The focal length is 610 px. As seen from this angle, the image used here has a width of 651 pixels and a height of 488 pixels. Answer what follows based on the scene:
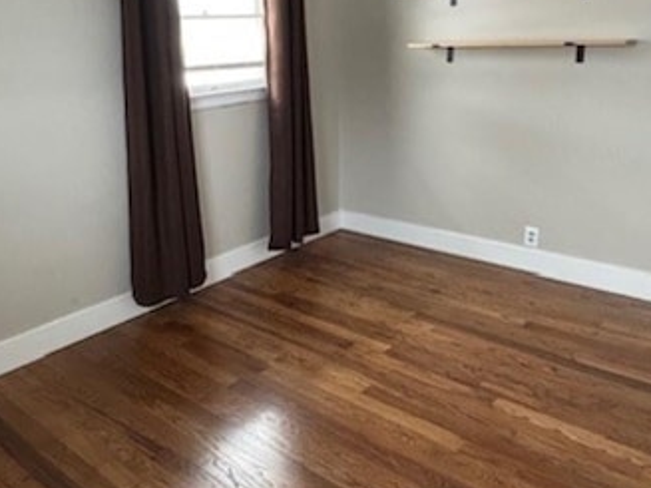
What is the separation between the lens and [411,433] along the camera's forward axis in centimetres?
241

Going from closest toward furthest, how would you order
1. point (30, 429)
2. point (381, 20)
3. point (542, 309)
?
1. point (30, 429)
2. point (542, 309)
3. point (381, 20)

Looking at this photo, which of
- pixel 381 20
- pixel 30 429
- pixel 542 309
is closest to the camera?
pixel 30 429

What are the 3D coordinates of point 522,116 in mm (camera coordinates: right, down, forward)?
(1161, -769, 3718)

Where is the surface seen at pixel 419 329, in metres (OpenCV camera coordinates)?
(0.46, 0.42, 3.21)

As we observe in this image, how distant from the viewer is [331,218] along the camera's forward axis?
469 cm

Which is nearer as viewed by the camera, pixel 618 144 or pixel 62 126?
pixel 62 126

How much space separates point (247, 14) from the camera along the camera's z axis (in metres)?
3.70

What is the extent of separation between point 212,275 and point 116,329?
744 mm

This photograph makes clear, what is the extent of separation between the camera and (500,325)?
325 centimetres

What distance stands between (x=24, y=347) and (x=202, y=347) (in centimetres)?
83

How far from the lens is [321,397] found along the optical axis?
8.64ft

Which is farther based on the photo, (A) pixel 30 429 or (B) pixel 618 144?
(B) pixel 618 144

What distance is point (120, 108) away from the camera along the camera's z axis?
3006 millimetres

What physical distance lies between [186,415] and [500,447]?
1.20 metres

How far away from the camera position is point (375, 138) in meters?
4.38

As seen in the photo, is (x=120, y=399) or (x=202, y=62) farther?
(x=202, y=62)

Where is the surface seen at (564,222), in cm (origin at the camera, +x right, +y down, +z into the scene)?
(139, -14, 373)

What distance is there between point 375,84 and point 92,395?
2.76m

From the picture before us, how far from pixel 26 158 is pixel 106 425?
48.9 inches

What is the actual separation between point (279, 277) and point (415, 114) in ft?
4.71

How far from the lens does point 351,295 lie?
142 inches

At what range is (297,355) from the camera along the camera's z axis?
2963 mm
